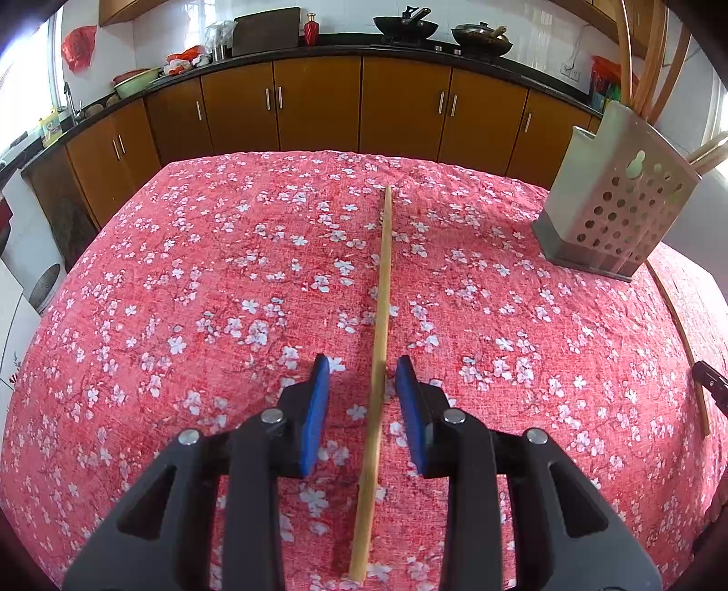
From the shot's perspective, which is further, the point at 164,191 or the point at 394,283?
the point at 164,191

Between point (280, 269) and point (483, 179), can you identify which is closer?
point (280, 269)

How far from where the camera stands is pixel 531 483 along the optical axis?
0.163 ft

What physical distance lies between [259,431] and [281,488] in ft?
0.154

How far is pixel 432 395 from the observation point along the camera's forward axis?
0.089m

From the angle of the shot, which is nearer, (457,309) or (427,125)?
(457,309)

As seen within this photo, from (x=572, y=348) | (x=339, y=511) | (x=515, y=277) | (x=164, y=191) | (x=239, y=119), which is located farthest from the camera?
(x=239, y=119)

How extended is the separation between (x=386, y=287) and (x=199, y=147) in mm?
1494

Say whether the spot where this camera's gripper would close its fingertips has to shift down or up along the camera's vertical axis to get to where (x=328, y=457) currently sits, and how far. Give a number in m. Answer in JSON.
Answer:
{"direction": "down", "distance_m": 0.032}

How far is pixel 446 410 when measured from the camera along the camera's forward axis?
0.260 feet

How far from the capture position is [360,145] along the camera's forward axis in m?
1.150

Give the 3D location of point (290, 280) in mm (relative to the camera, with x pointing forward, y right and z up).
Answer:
(162, -43, 10)

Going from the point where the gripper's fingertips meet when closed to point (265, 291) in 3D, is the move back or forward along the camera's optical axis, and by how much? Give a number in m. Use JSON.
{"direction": "forward", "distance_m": 0.026}

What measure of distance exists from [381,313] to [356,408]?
0.172 feet

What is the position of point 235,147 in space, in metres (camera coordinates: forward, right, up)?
(1.133, -0.628, 0.739)

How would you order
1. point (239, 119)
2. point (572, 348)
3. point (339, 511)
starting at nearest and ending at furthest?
point (339, 511) < point (572, 348) < point (239, 119)

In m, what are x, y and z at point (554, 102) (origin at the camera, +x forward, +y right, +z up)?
(0.834, 0.895, 0.909)

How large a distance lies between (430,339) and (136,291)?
0.196 metres

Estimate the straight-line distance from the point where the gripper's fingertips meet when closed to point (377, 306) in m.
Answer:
0.037

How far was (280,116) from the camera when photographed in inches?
40.49

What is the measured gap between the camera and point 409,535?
0.081 m

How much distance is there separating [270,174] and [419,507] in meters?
0.284

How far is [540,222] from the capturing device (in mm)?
204

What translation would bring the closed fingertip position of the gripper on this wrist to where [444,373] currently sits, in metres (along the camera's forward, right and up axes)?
(-0.001, 0.040, -0.002)

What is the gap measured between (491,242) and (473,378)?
11.7 centimetres

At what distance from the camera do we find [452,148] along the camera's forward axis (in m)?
1.133

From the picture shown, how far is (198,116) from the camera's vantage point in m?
0.974
